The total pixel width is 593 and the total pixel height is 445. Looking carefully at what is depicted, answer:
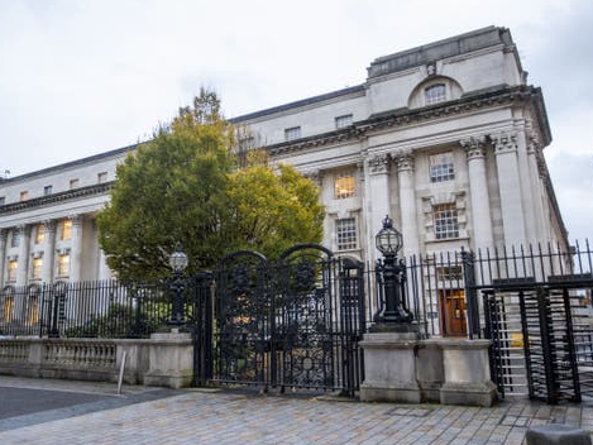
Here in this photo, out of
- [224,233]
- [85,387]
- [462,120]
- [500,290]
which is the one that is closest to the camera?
[500,290]

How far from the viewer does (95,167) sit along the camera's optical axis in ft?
163

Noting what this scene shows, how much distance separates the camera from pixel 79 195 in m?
48.9

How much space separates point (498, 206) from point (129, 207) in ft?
73.2

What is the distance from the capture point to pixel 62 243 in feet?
166

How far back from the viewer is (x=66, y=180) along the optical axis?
51.8m

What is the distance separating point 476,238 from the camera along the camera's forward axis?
29.8 metres

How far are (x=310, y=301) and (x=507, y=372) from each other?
14.3ft

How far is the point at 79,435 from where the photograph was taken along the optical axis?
6.52 m

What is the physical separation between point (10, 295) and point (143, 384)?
8521 mm

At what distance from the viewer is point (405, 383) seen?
9117mm

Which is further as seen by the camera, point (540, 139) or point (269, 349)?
point (540, 139)

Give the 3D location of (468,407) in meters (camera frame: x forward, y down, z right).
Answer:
(8.44, 3.26, 3.01)

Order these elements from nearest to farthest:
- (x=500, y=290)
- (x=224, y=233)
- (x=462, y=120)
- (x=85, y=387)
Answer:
(x=500, y=290)
(x=85, y=387)
(x=224, y=233)
(x=462, y=120)

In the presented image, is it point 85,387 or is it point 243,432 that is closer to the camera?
point 243,432

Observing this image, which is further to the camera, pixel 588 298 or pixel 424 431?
pixel 588 298

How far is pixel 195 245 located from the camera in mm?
18801

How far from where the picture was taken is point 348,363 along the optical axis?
10016 mm

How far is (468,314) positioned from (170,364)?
708cm

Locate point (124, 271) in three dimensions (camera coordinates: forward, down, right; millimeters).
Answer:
(19589, 2079, -7357)

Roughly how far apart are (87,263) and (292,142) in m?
28.4

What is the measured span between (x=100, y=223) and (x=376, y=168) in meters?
19.6

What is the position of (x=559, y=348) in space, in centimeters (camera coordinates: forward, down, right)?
(912, 236, 491)
